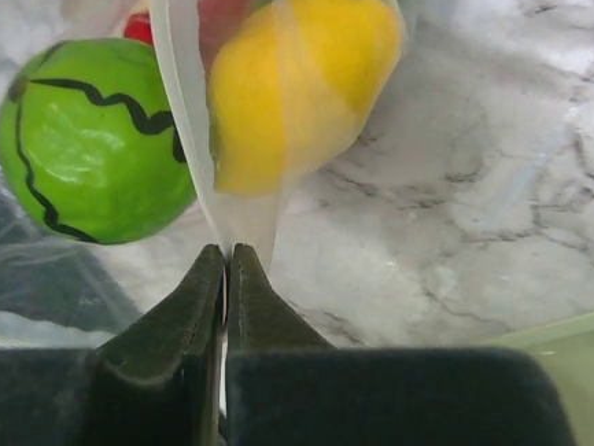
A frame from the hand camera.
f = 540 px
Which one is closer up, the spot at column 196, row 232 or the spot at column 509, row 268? the spot at column 509, row 268
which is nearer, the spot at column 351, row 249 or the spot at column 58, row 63 the spot at column 58, row 63
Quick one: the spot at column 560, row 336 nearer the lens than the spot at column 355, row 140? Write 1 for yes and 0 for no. 1
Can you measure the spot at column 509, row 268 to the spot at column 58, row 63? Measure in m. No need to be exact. 0.21 m
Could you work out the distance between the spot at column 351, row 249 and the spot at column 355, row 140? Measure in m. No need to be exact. 0.06 m
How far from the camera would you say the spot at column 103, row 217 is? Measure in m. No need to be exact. 0.17 m
